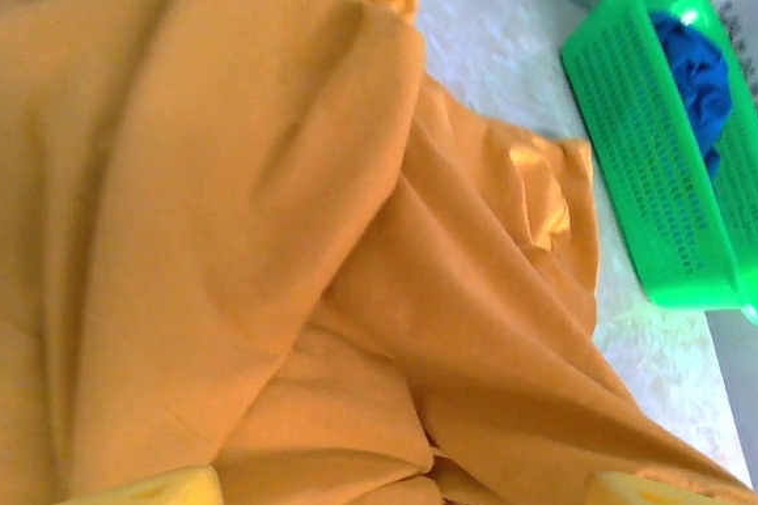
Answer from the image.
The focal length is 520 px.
From where this photo was taken, how far away is the cloth at (203, 175)? Report lengths in inches. Leave out the unit. 9.1
Measure the sideways offset of the cloth at (203, 175) from the jaws. Report lengths in inches. 3.5 left
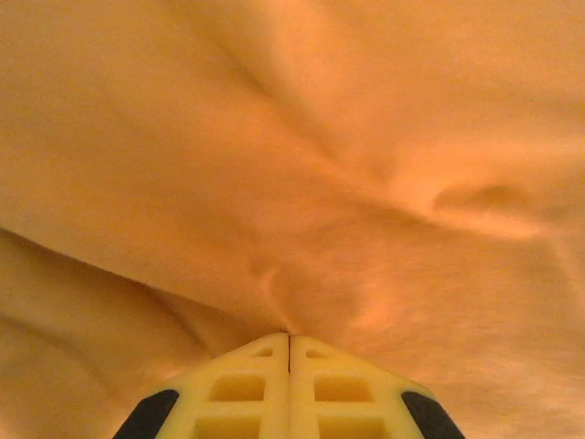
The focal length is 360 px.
From where this photo was taken, how far away is the cloth at (352, 174)? Report lengths in inches. Leave out the unit. 3.9
Measure the sideways offset of the cloth at (352, 174) from the jaws. Report lengths in inches. 0.7 right
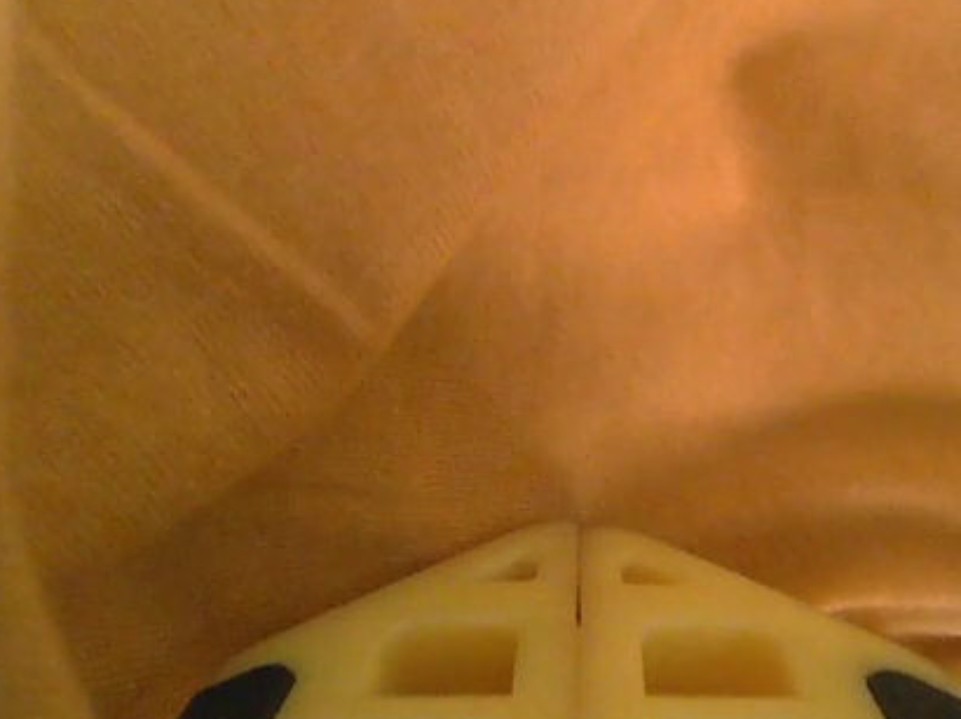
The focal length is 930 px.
From where this photo was taken, how far away is the cloth at (730, 113)? Report lengths in inches. Leave out the unit. 3.8
Measure the sideways offset of the cloth at (730, 113) from the jaws. Report lengths in inches. 0.6 right
